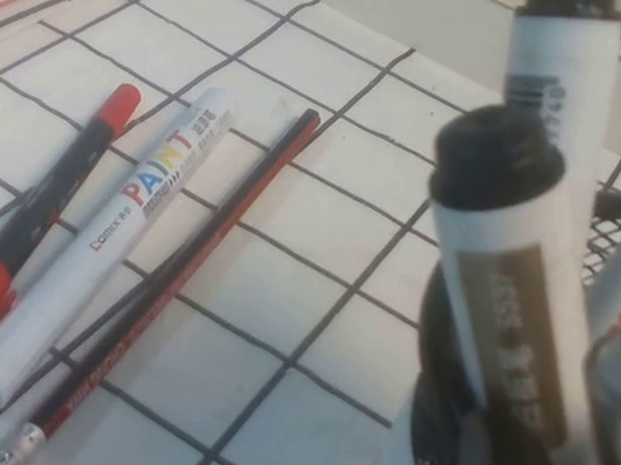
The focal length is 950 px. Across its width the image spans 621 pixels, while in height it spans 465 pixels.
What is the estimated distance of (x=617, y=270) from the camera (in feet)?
0.545

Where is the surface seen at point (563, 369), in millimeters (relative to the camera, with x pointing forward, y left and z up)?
(122, -32, -17)

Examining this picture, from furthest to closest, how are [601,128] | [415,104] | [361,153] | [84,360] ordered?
[415,104] > [361,153] > [84,360] > [601,128]

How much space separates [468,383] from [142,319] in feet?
0.466

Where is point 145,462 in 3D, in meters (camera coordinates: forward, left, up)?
(0.225, 0.040, -0.056)

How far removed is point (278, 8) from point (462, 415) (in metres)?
0.305

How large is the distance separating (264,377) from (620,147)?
0.648 ft

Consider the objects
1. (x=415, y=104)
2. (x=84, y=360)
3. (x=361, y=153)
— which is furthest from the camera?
(x=415, y=104)

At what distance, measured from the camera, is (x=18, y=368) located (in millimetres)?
224

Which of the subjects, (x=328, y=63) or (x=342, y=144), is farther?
(x=328, y=63)

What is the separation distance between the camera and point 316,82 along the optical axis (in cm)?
37.2

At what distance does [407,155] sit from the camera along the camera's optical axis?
0.350 meters

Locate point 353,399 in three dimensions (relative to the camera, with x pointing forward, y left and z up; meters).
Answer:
(0.257, -0.012, -0.045)

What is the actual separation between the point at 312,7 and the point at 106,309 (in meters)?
0.203

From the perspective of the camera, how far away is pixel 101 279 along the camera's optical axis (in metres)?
0.258

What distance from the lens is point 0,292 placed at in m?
0.243

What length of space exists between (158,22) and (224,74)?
0.039 m

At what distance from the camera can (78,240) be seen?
262 millimetres

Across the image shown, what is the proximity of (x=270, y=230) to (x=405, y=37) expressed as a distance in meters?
0.142

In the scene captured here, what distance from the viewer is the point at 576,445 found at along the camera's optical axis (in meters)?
0.127

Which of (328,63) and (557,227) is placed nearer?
(557,227)

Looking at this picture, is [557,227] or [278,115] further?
[278,115]

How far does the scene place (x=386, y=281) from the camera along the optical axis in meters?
0.296
